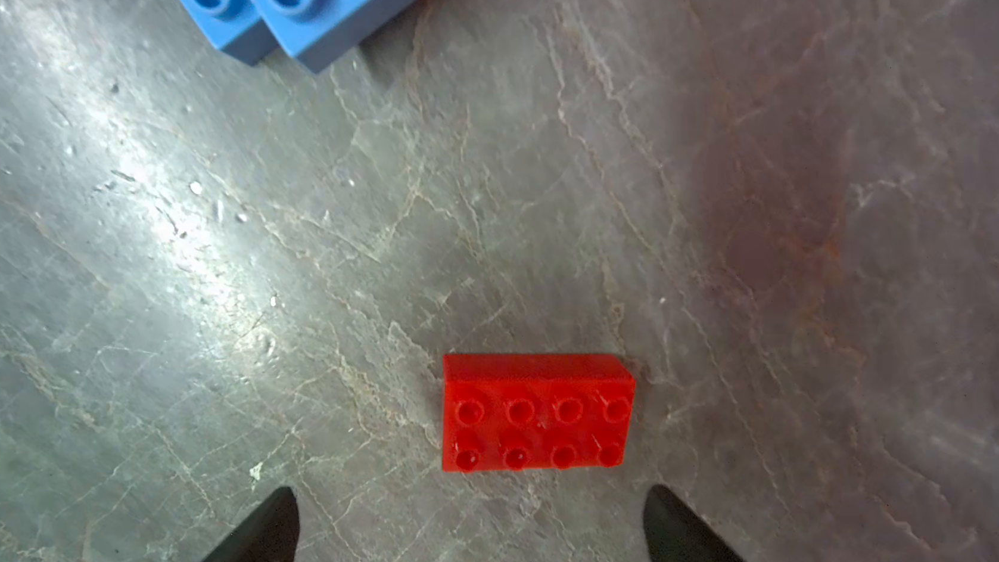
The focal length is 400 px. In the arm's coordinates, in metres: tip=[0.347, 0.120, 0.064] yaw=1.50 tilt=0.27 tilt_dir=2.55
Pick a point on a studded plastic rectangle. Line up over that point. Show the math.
Studded plastic rectangle: at (535, 410)
Going straight down, the gripper lands at: (459, 429)
Offset right in the picture ≈ 0.025 m
Offset up in the picture ≈ 0.006 m
Picture right, in the arm's axes = (cos(yaw), sin(yaw)) = (cos(1.50), sin(1.50)) = (0.071, 0.997)
Picture up, in the arm's axes = (-sin(yaw), cos(yaw)) = (-0.997, 0.071)
Move = offset right × picture right + offset up × picture up = 0.025 × (0.071, 0.997) + 0.006 × (-0.997, 0.071) = (-0.004, 0.025) m
Target = tip + move = (0.347, 0.120) + (-0.004, 0.025) = (0.343, 0.145) m
Distance to move = √((-0.004)² + 0.025²) = 0.025 m
Lined up already (within 0.02 m)? 0.025 ≥ 0.02, so no
